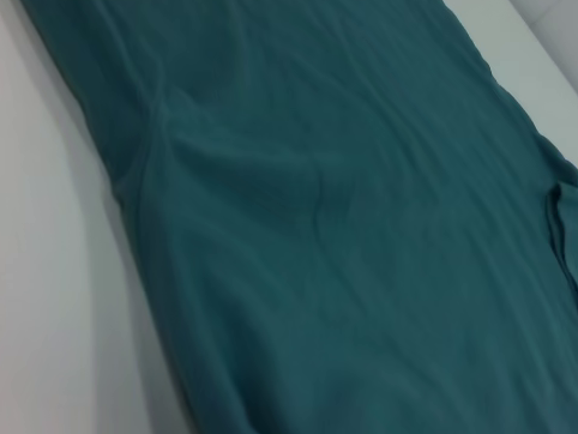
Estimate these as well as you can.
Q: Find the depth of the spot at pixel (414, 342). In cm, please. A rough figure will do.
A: Approximately 31 cm.
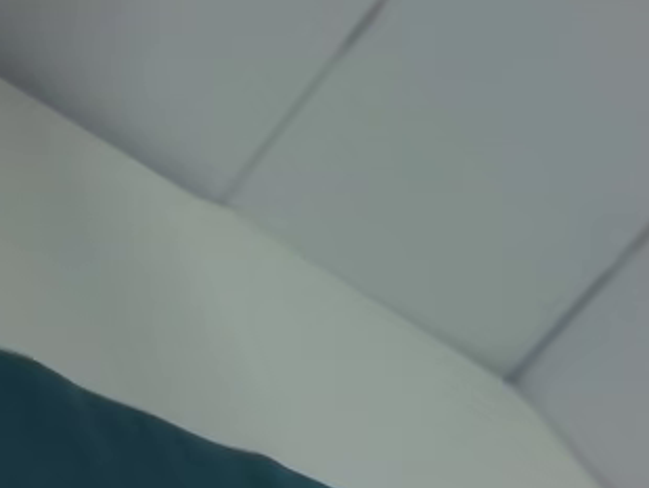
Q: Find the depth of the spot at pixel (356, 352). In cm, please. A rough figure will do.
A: Approximately 92 cm.
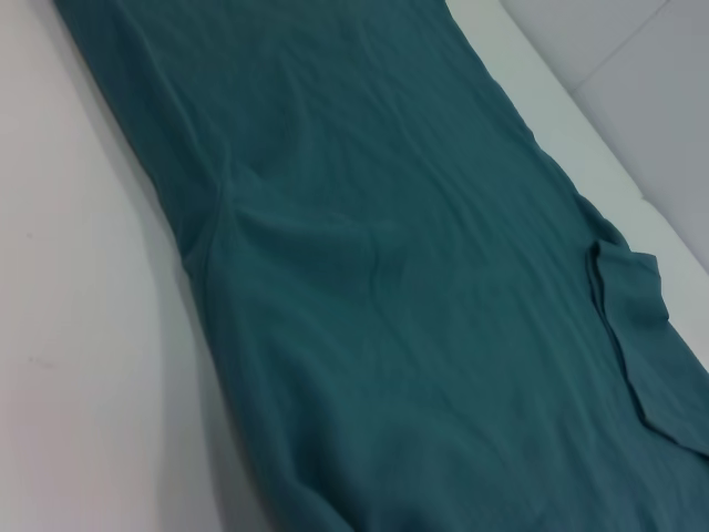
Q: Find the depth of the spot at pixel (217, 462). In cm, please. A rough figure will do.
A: Approximately 21 cm.
